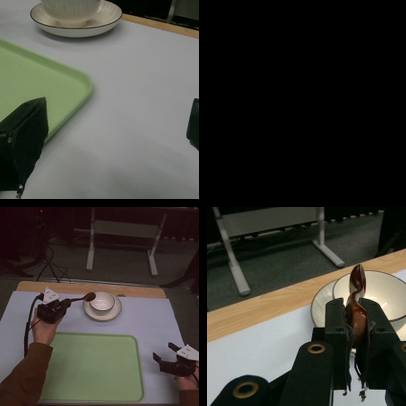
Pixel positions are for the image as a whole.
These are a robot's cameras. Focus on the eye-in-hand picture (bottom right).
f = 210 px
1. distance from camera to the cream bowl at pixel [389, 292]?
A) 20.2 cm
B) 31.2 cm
B) 31.2 cm
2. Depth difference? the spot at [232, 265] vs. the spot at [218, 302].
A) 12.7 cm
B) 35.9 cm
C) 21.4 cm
C) 21.4 cm
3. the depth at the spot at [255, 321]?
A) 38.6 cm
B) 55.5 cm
A) 38.6 cm
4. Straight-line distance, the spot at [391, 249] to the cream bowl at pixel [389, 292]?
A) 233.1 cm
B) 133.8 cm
B) 133.8 cm
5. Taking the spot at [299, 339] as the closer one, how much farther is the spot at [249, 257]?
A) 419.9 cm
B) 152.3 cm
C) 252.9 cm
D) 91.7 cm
B) 152.3 cm
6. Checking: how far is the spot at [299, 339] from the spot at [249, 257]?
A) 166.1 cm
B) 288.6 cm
A) 166.1 cm
